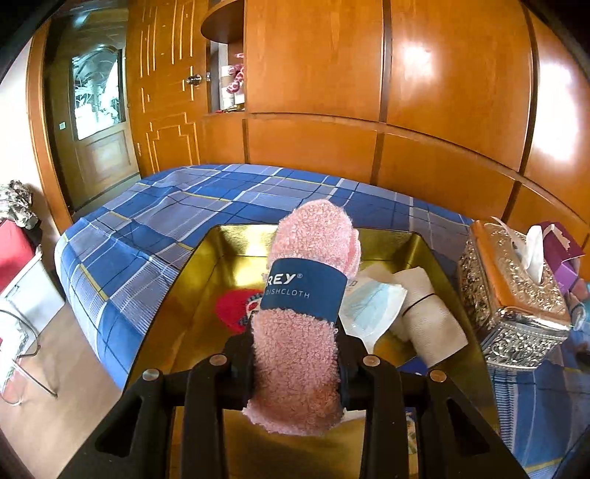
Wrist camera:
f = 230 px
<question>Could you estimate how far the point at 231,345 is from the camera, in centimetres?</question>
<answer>It's about 8.5 cm away.</answer>
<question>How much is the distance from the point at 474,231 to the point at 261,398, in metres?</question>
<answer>The distance is about 0.285 m.</answer>
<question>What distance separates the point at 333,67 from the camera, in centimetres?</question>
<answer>Looks like 38.6 cm.</answer>
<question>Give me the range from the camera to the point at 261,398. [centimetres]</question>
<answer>It's about 7.2 cm away.</answer>
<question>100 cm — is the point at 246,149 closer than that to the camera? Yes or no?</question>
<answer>Yes</answer>
